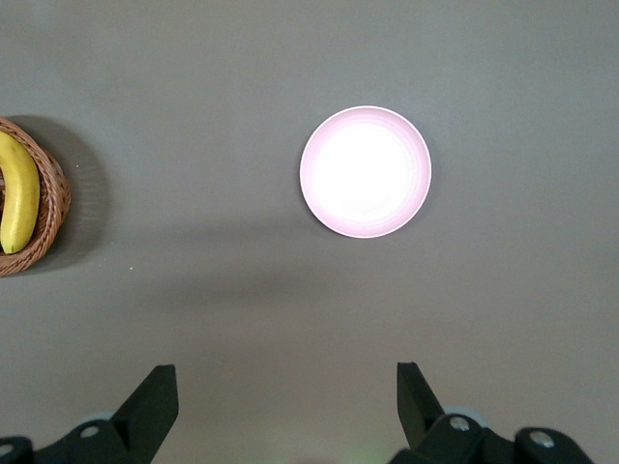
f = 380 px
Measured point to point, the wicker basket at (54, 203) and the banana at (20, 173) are 7.1 cm apart.
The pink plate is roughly 19.7 cm across.
